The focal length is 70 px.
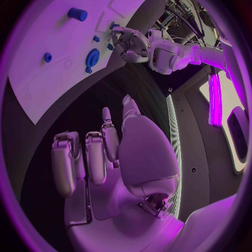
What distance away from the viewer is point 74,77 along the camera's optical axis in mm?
179

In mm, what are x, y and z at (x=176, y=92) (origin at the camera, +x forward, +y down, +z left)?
(2174, -1010, -2035)

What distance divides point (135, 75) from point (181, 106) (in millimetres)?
1557

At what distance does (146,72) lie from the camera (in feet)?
6.887

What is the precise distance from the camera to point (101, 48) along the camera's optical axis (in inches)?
7.85

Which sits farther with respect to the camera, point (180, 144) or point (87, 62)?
point (180, 144)

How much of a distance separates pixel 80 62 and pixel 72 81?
0.061m

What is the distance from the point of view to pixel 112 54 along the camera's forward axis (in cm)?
30.8

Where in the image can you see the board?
[63,73]

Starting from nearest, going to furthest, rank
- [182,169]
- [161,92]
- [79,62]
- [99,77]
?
1. [79,62]
2. [99,77]
3. [182,169]
4. [161,92]

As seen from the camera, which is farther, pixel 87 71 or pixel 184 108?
pixel 184 108

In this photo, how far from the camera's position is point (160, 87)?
2518 mm

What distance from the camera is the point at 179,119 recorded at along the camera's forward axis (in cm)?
152.5

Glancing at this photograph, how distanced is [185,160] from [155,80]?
248.9 cm

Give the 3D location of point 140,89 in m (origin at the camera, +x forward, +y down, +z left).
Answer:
(1.224, -0.548, -0.307)

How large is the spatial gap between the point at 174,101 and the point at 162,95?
0.470 meters

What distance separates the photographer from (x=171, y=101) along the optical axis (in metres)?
2.230

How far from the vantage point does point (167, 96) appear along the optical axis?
2.580 metres
